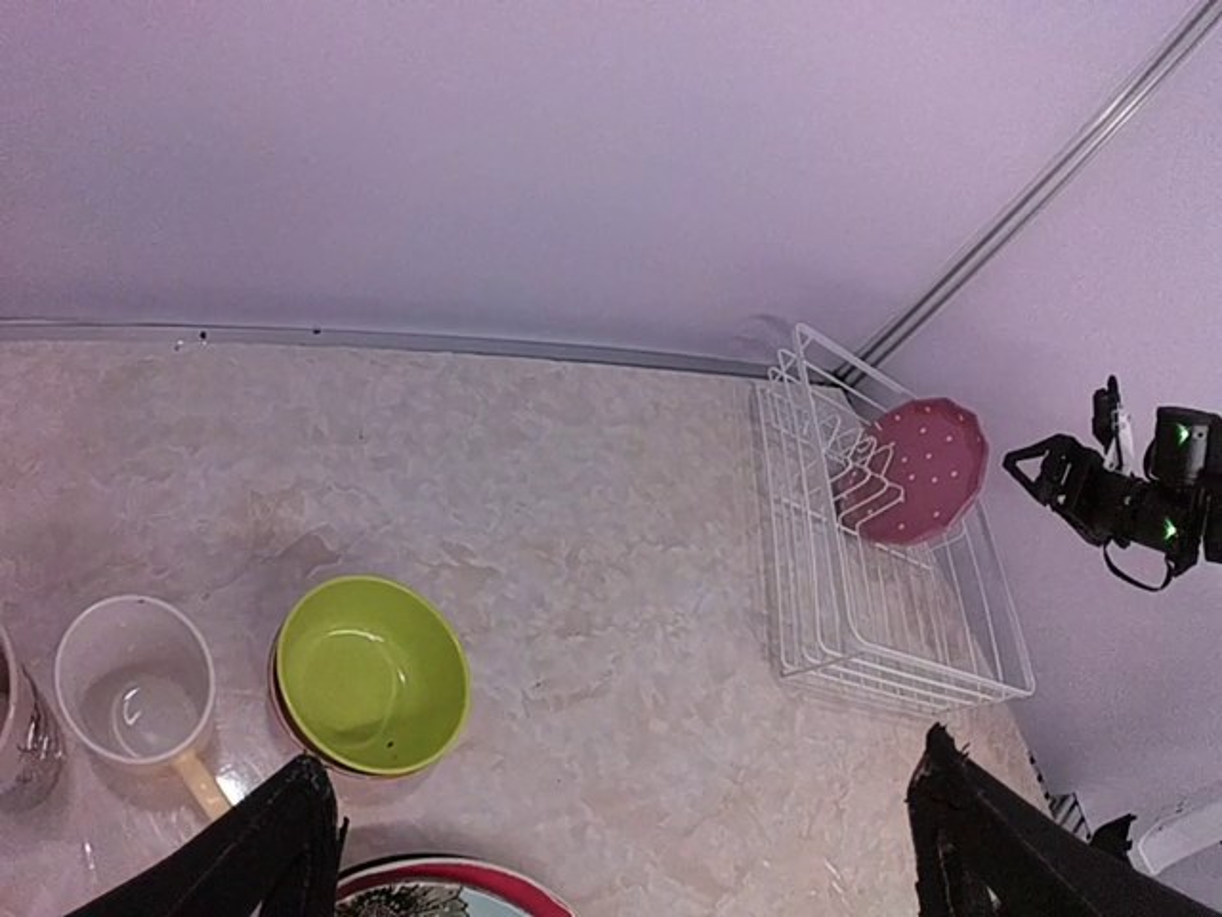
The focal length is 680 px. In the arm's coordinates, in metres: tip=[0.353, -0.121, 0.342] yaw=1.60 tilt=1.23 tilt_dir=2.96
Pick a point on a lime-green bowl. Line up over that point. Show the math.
Lime-green bowl: pixel (371, 667)
Spot straight below the gripper: (334, 884)
Gap right in the image ≈ -0.001 m
Gap up in the image ≈ 0.130 m
Image right, in the arm's axes = (cos(yaw), sin(yaw)) = (cos(1.60), sin(1.60)) = (-0.029, 1.000)
Image up, in the arm's axes = (-sin(yaw), cos(yaw)) = (-1.000, -0.029)
Move = gap right · image right + gap up · image up = -0.001 · (-0.029, 1.000) + 0.130 · (-1.000, -0.029) = (-0.130, -0.005) m
Target = tip + move = (0.353, -0.121) + (-0.130, -0.005) = (0.223, -0.126) m
Length of the move = √((-0.130)² + (-0.005)²) = 0.130 m
Lined up before moving (within 0.02 m)? 0.130 ≥ 0.02, so no
